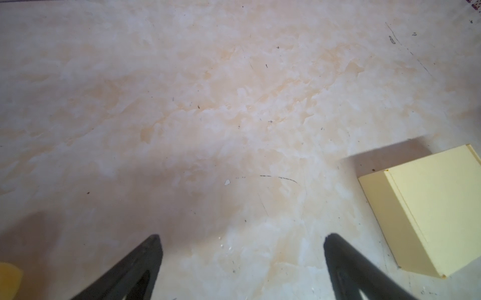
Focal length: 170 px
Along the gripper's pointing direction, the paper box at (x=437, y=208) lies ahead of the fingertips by 3in.
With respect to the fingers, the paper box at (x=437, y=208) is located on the right.
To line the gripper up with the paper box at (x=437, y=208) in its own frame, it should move 8in right and 2in down.
